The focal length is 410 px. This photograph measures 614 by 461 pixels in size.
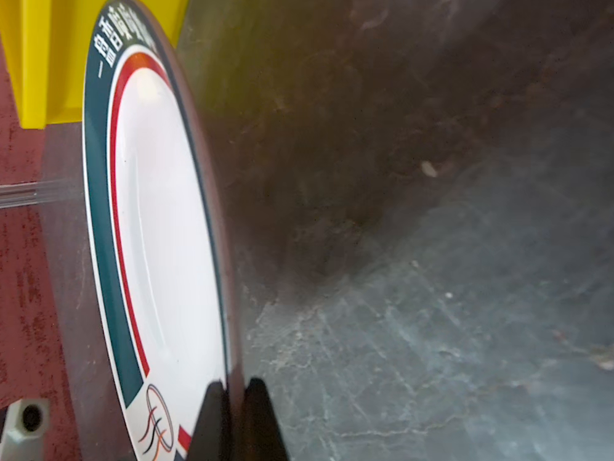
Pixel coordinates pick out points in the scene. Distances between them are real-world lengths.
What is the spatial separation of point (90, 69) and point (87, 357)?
0.56m

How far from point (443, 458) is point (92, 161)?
0.18 meters

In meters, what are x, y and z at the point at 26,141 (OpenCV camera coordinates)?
(-0.557, -0.162, 0.723)

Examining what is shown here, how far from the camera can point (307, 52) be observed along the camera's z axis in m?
0.18

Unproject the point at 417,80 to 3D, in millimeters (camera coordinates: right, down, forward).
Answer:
(36, -48, 144)

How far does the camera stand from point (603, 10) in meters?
0.11

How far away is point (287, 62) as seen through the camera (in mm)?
186

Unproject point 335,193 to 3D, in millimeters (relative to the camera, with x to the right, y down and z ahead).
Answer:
(10, -15, 181)

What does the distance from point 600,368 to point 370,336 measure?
0.07m

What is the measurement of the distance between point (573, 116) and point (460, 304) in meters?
0.06

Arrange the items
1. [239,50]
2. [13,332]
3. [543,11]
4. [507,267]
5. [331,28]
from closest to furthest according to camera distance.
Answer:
[543,11] < [507,267] < [331,28] < [239,50] < [13,332]

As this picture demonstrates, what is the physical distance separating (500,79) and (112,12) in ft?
0.41

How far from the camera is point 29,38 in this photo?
0.19m

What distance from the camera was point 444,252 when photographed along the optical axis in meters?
0.15

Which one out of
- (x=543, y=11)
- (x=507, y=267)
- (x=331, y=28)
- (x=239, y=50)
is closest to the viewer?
(x=543, y=11)

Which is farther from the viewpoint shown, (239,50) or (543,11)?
(239,50)

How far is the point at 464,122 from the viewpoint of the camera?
0.14m

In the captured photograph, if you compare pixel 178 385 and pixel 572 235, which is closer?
pixel 572 235

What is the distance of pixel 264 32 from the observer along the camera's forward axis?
195 millimetres

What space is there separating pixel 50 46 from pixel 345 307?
0.20 meters

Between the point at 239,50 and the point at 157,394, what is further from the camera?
the point at 239,50

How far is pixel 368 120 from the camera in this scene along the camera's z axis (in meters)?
0.16

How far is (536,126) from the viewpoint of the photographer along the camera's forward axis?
124 millimetres
